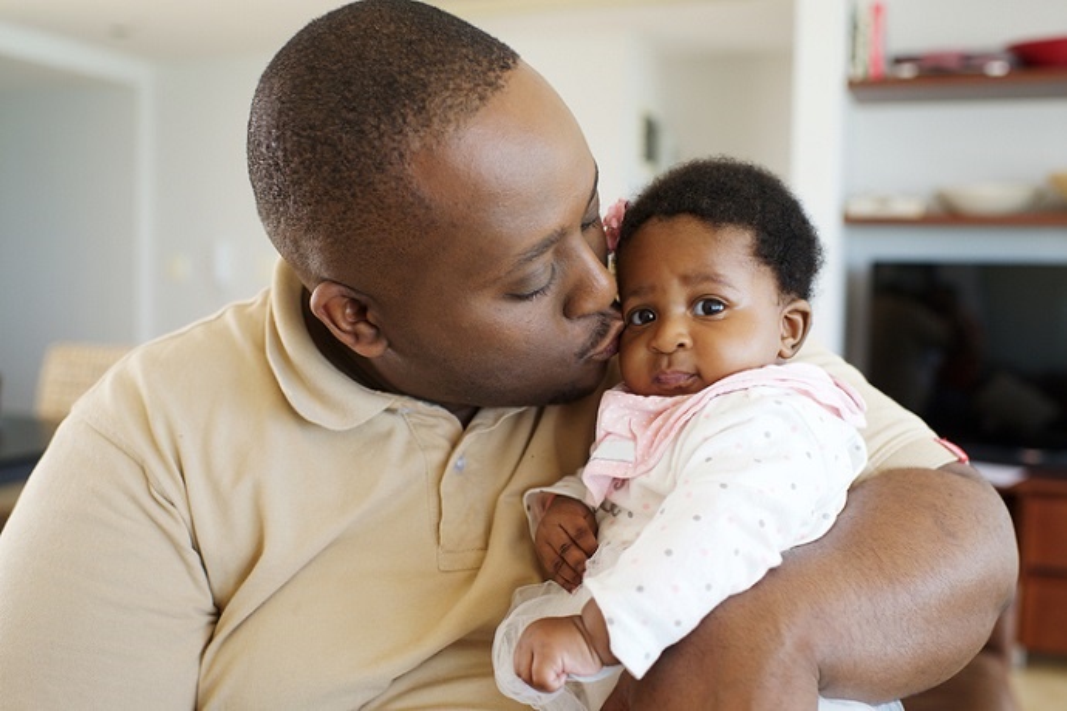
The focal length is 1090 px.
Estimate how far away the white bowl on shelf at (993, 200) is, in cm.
382.2
